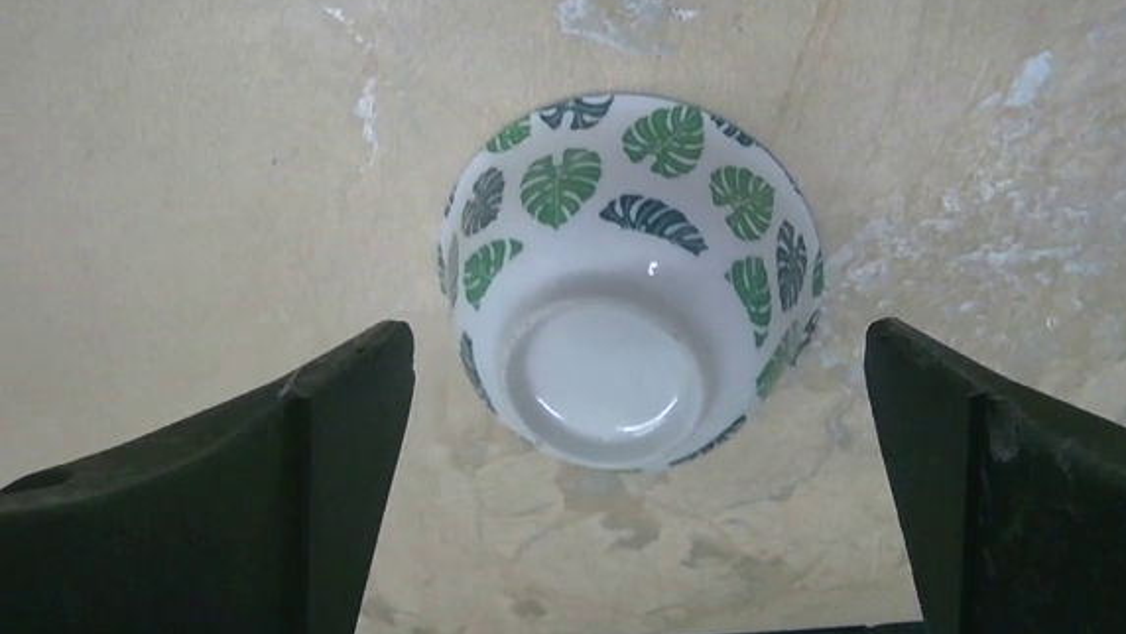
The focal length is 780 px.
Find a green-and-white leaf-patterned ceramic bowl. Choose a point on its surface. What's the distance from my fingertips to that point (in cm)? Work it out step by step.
Where the fingertips would meet: pixel (636, 337), depth: about 15.0 cm
Green-and-white leaf-patterned ceramic bowl: pixel (632, 254), depth: about 18.9 cm
Ahead = object depth - fingertip depth = 18.9 - 15.0 = 3.9 cm
Right of the fingertips: about -0.1 cm
Down from the fingertips: about -1.6 cm
Total distance = sqrt(ahead^2 + right^2 + down^2) = sqrt(3.9^2 + (-0.1)^2 + (-1.6)^2) = 4.2 cm
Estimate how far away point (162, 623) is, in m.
0.07
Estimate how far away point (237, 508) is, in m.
0.09
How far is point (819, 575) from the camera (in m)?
0.29
